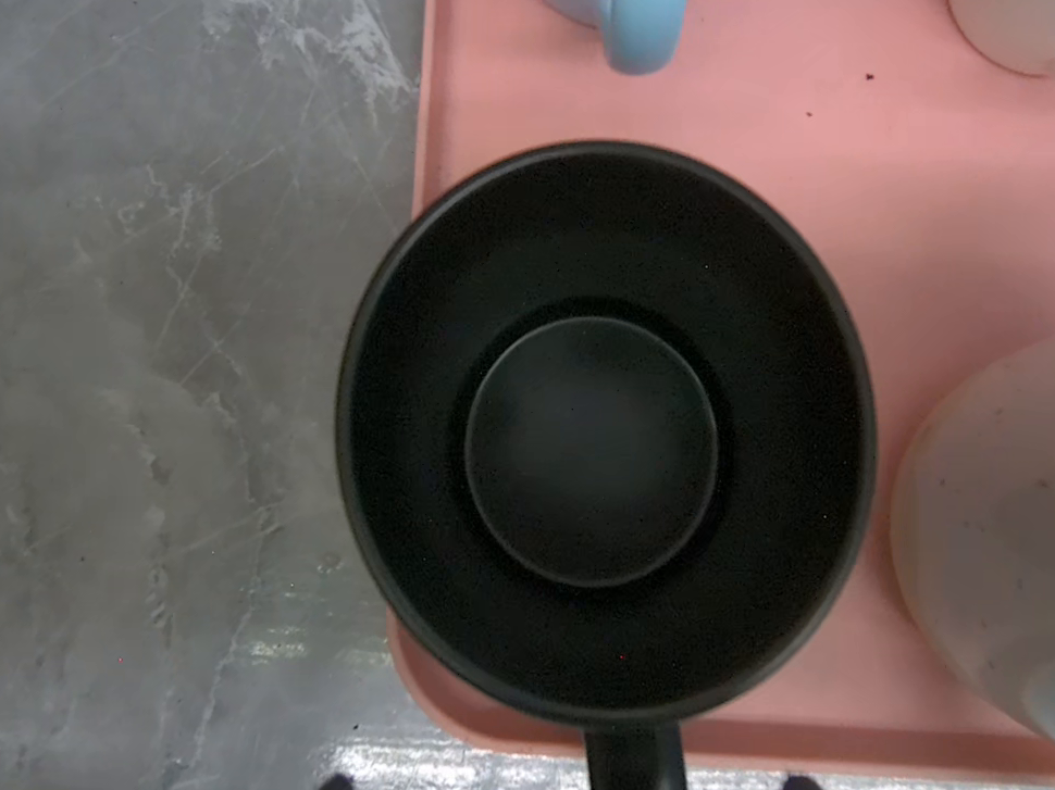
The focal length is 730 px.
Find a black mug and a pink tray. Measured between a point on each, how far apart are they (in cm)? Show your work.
Black mug: at (606, 433), depth ≈ 19.5 cm
Pink tray: at (1004, 211), depth ≈ 20.9 cm
Difference in the image plane ≈ 12.9 cm
Depth difference = 20.9 − 19.5 = 1.4 cm
Straight-line distance = √(difference in the image plane² + depth difference²) = √(12.9² + 1.4²) = 13.0 cm
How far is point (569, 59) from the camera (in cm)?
21.4
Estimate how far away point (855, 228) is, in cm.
20.9
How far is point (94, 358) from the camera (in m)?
0.211
